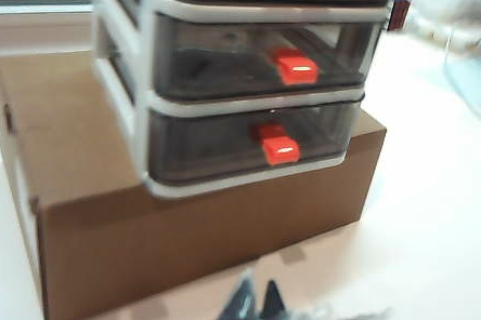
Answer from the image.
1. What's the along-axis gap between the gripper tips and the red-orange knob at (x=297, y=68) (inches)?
roughly 6.2 inches
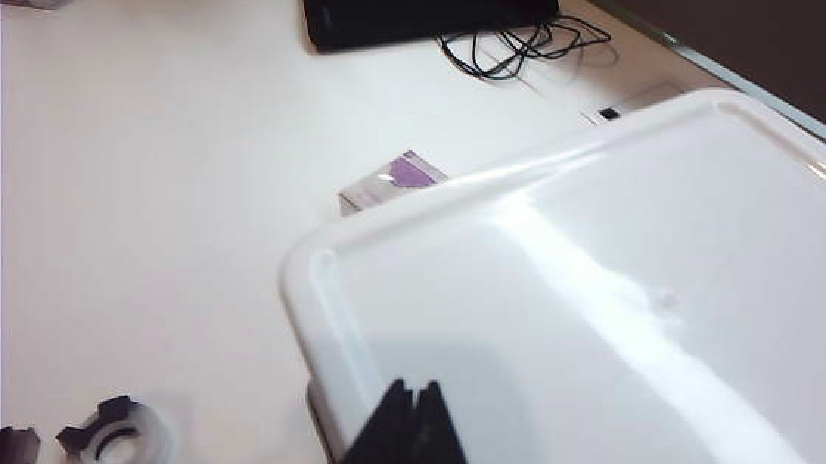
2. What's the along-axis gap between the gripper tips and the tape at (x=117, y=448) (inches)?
roughly 6.9 inches
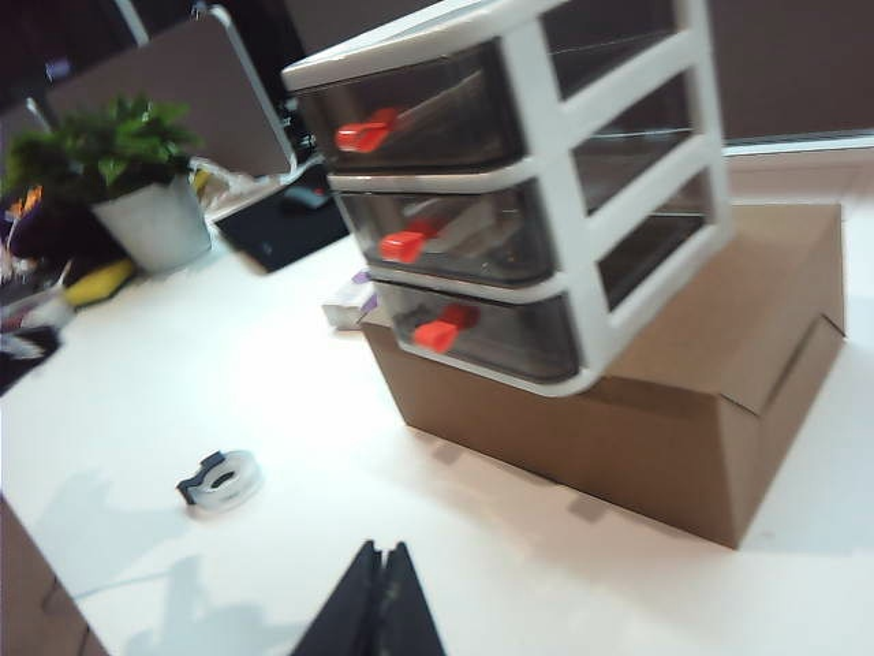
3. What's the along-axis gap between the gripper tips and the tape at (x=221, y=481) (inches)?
roughly 10.7 inches
